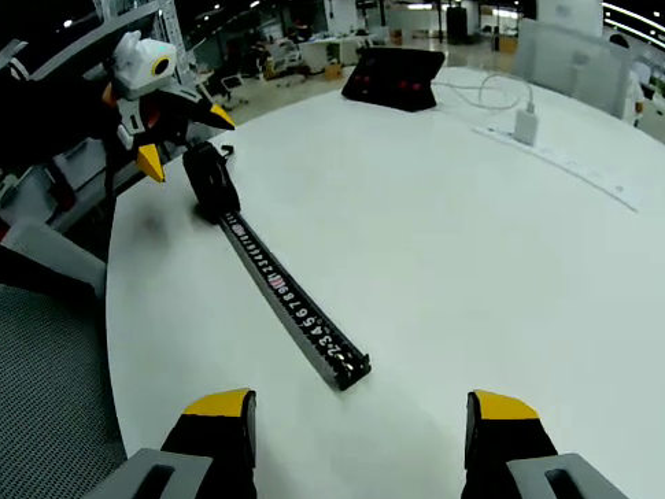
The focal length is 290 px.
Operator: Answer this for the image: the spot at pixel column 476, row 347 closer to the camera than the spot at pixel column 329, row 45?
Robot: yes
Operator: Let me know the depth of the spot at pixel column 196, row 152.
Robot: about 31.1 centimetres
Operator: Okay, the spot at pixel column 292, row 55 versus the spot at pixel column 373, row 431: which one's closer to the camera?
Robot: the spot at pixel column 373, row 431
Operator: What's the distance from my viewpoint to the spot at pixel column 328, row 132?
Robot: about 46.4 centimetres
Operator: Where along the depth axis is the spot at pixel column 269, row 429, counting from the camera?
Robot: about 15.4 centimetres
